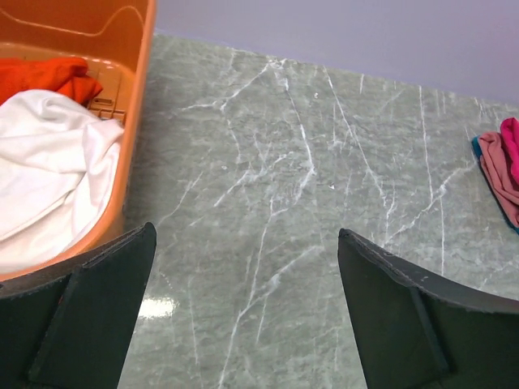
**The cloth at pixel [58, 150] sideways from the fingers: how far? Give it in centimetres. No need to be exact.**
20 centimetres to the left

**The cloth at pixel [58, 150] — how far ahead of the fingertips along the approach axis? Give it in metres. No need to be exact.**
about 0.16 metres

